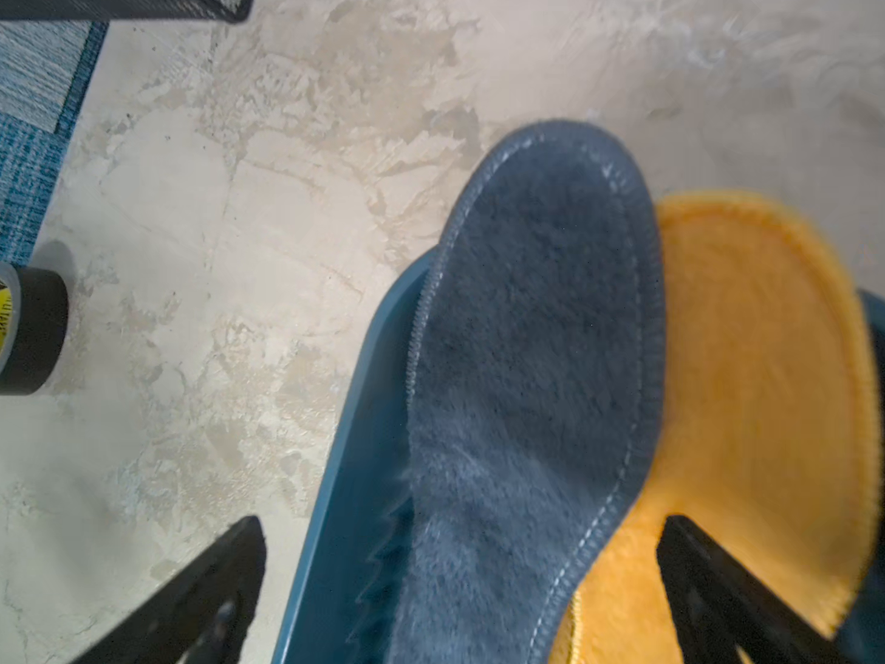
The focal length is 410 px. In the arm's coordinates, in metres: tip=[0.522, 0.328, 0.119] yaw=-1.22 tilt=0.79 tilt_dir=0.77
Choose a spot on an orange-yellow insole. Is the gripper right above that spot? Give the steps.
Orange-yellow insole: at (758, 362)
Where the gripper would land: (515, 512)
Gap right in the image ≈ 0.067 m
Gap up in the image ≈ 0.040 m
Image right, in the arm's axes = (cos(yaw), sin(yaw)) = (cos(-1.22), sin(-1.22)) = (0.344, -0.939)
Image up, in the arm's axes = (-sin(yaw), cos(yaw)) = (0.939, 0.344)
Move = gap right * image right + gap up * image up = 0.067 * (0.344, -0.939) + 0.040 * (0.939, 0.344) = (0.061, -0.049) m
Target = tip + move = (0.522, 0.328) + (0.061, -0.049) = (0.583, 0.279) m
Length of the move = sqrt(0.061^2 + (-0.049)^2) = 0.078 m
Lined up (within 0.02 m)? 0.078 >= 0.02, so no
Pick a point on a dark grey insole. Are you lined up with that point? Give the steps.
Dark grey insole: at (531, 362)
Where the gripper would land: (515, 512)
Gap right in the image ≈ 0.010 m
Gap up in the image ≈ 0.043 m
Image right, in the arm's axes = (cos(yaw), sin(yaw)) = (cos(-1.22), sin(-1.22)) = (0.344, -0.939)
Image up, in the arm's axes = (-sin(yaw), cos(yaw)) = (0.939, 0.344)
Move = gap right * image right + gap up * image up = 0.010 * (0.344, -0.939) + 0.043 * (0.939, 0.344) = (0.044, 0.005) m
Target = tip + move = (0.522, 0.328) + (0.044, 0.005) = (0.566, 0.333) m
Length of the move = sqrt(0.044^2 + 0.005^2) = 0.044 m
Lined up (within 0.02 m)? 0.044 >= 0.02, so no
